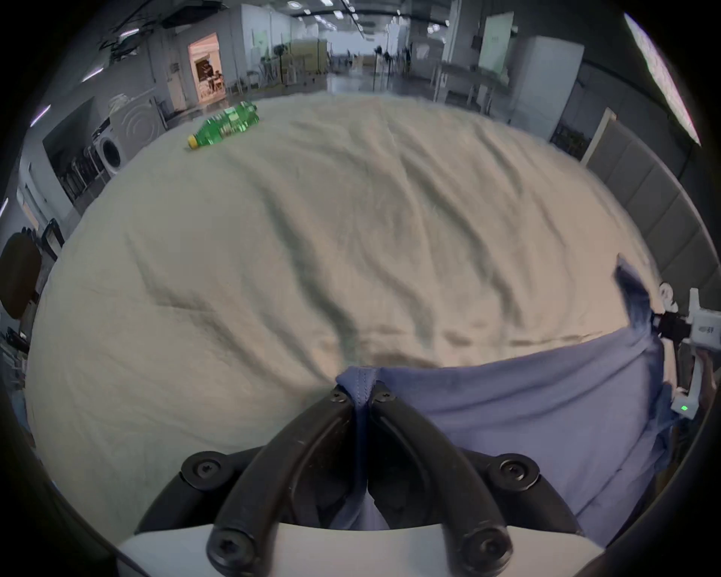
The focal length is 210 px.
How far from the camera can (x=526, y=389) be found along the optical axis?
0.330 feet

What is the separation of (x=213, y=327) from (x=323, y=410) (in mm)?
90

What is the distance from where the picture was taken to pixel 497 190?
20.8cm

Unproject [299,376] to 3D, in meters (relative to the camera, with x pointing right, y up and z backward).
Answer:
(-0.032, -0.046, -0.104)

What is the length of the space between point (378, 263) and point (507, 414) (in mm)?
128

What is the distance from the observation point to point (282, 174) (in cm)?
19.4

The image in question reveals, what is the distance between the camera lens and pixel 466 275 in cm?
14.2

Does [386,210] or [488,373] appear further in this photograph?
[386,210]

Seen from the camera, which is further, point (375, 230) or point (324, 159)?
point (324, 159)

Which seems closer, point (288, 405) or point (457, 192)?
point (288, 405)

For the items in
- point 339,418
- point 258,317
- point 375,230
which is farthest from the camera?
point 375,230

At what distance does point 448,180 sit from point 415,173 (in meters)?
0.039

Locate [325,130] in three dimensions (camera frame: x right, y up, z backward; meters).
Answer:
(-0.054, 0.239, -0.262)

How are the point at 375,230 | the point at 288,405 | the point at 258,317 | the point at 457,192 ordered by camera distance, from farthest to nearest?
the point at 457,192 > the point at 375,230 > the point at 258,317 > the point at 288,405

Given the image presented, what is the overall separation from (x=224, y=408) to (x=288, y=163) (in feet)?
0.775

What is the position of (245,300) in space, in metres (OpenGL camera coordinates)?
(-0.073, -0.007, -0.124)

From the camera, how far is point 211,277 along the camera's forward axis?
0.428ft

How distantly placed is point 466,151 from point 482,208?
15.4 centimetres

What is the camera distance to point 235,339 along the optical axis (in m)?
0.111

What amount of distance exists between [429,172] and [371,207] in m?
0.098

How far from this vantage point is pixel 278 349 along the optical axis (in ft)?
0.364

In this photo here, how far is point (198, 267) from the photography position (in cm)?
13.4

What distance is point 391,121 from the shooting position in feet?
0.988
